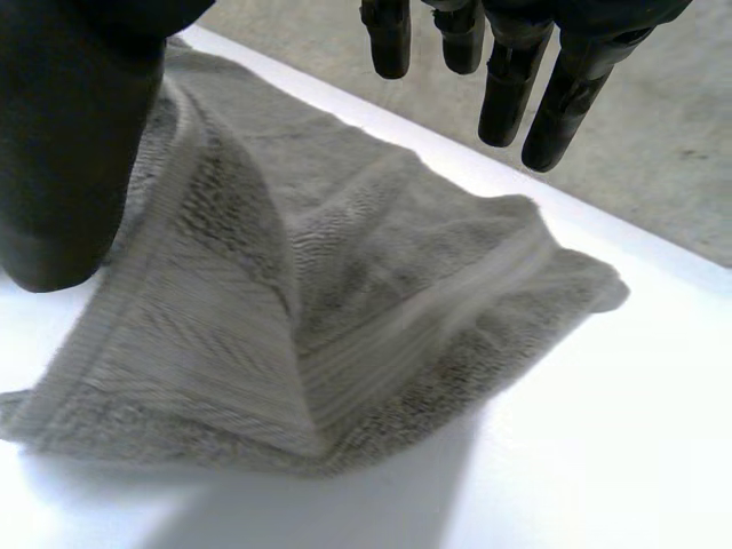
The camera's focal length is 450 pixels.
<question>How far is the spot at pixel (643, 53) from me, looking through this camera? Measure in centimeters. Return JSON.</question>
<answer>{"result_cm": 54.8}</answer>
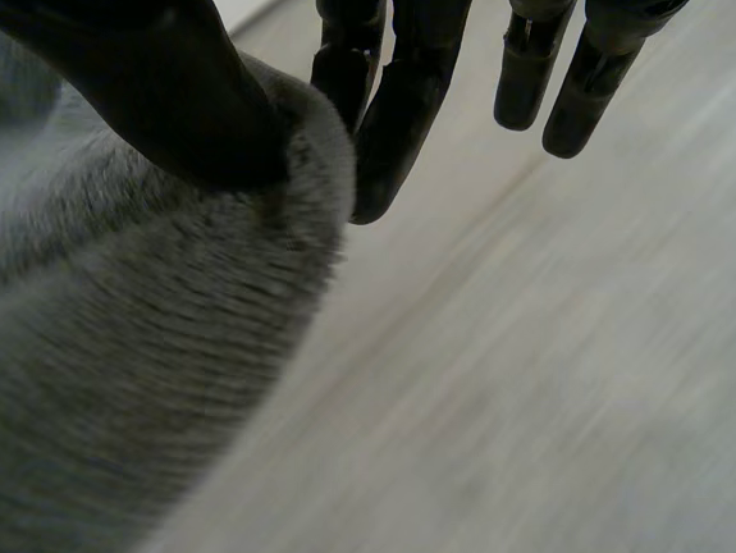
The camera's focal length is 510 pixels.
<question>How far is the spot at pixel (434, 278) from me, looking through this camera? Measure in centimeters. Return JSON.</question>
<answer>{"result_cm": 61.7}</answer>
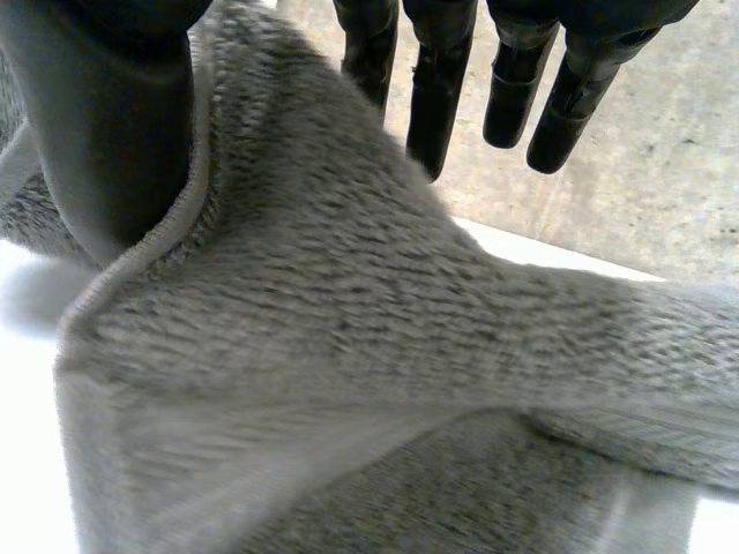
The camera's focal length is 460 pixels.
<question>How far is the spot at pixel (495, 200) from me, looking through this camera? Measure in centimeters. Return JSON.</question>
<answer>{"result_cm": 67.9}</answer>
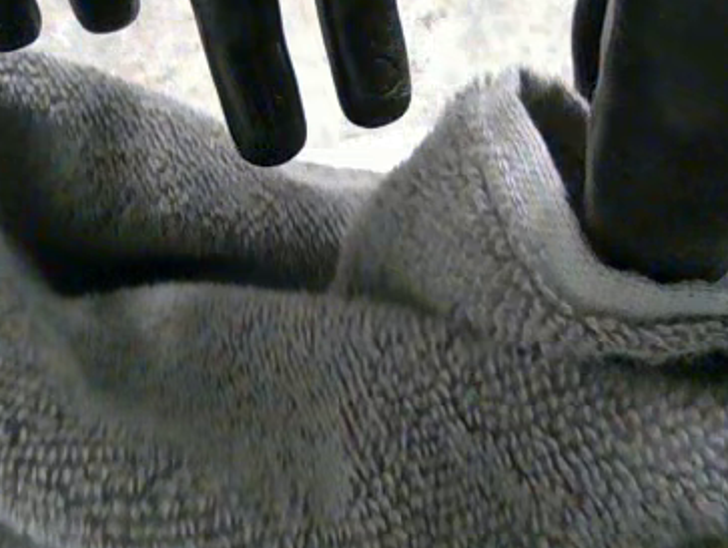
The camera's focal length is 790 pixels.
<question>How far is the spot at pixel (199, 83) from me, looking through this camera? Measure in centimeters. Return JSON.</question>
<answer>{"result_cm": 69.3}</answer>
